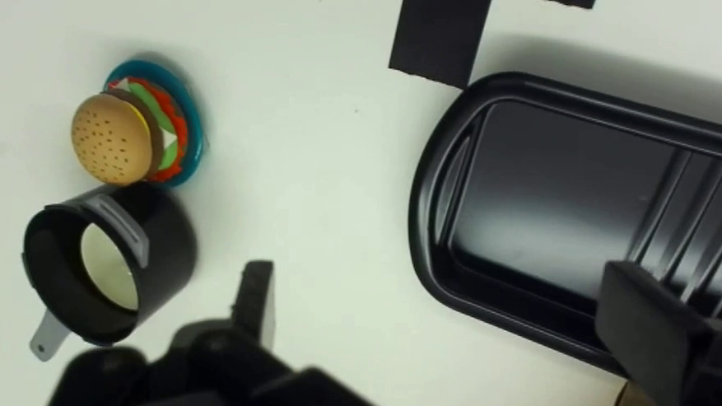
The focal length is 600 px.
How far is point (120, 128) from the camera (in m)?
0.407
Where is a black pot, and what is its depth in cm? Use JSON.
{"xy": [167, 243], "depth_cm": 45.9}
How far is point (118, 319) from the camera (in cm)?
49.7
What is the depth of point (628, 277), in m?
0.145
